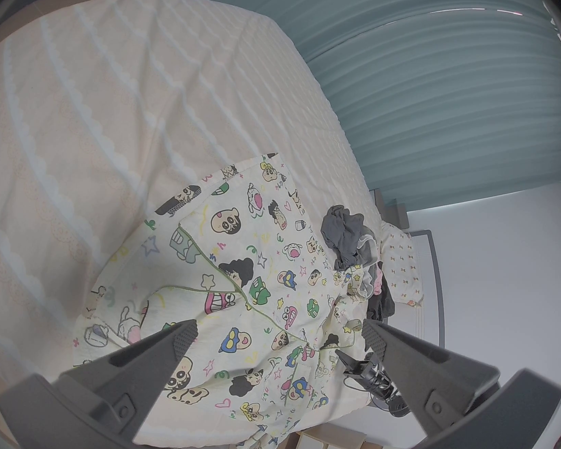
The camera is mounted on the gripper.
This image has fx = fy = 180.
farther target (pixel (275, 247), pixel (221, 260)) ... Pixel (275, 247)
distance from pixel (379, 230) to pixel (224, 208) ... 134.3 centimeters
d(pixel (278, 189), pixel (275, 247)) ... 12.5 centimeters
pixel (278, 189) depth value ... 36.9 centimeters
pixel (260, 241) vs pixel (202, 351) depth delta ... 11.8 centimeters
